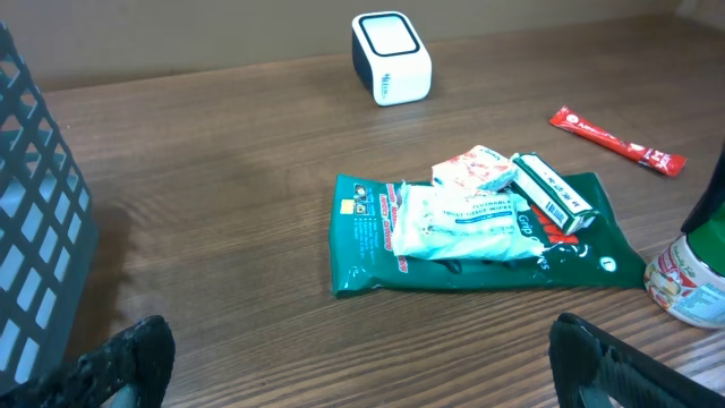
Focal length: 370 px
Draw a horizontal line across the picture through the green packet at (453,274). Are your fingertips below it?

Yes.

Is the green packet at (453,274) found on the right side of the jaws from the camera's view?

Yes.

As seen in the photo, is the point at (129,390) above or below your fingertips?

The point at (129,390) appears below the fingertips in the photo.

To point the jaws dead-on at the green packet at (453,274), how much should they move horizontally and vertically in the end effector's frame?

Aligning the claw with the green packet at (453,274) in the gripper frame takes 7.7 cm right and 12.0 cm down.

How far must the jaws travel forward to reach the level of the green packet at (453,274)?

For the fingertips to be even with the green packet at (453,274), the arm must advance 18.6 cm.

